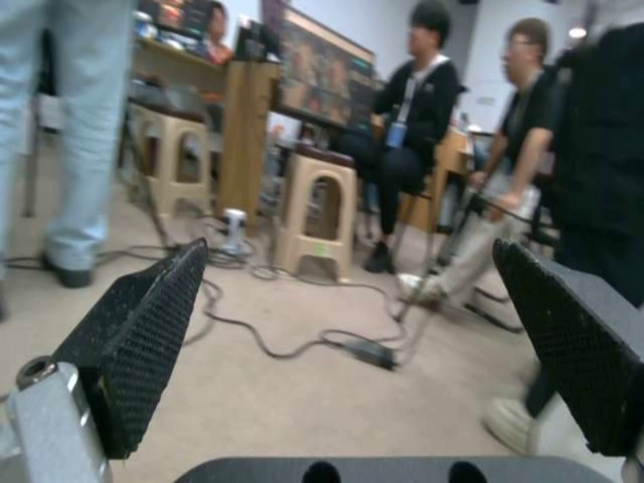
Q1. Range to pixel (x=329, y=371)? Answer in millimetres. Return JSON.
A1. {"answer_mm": 983}

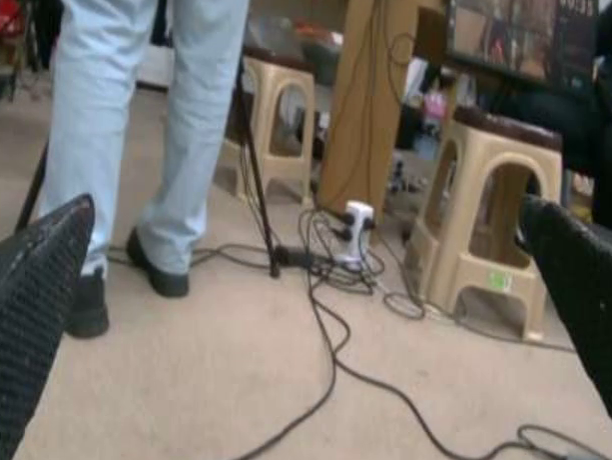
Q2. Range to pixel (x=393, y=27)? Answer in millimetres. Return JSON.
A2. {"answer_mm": 1672}

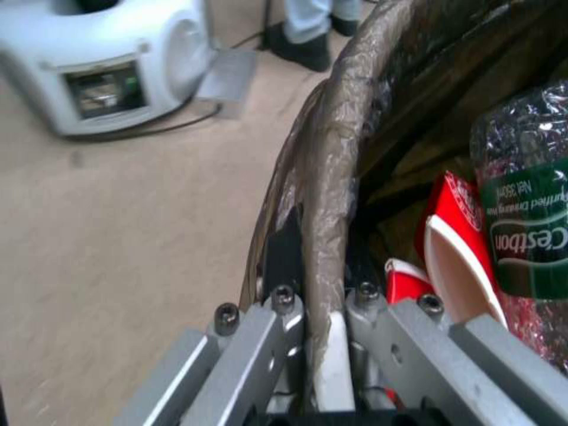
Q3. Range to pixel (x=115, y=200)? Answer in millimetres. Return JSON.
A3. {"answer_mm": 635}

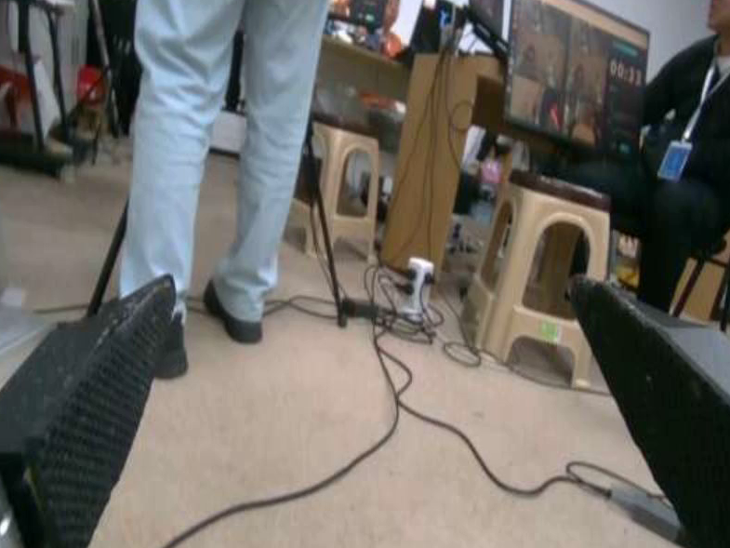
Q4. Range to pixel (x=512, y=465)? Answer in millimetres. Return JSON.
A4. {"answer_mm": 989}

